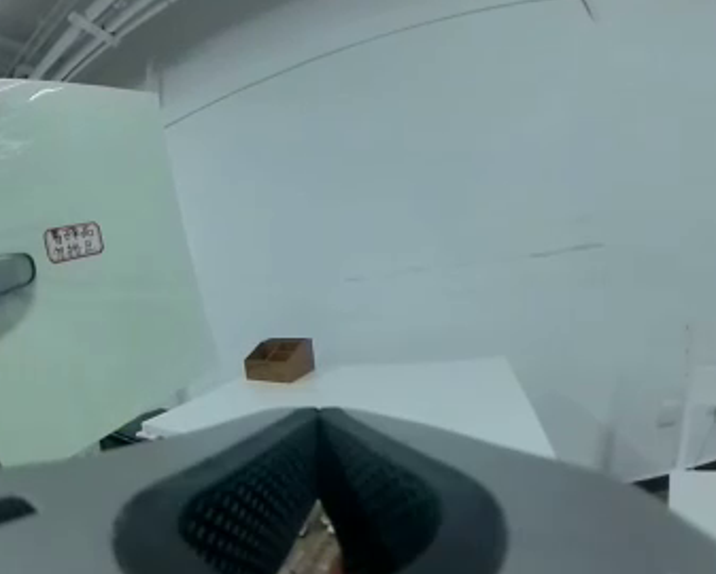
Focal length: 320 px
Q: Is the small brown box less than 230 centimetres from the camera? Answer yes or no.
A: Yes
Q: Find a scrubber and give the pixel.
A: Not in frame
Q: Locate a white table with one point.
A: <370, 396>
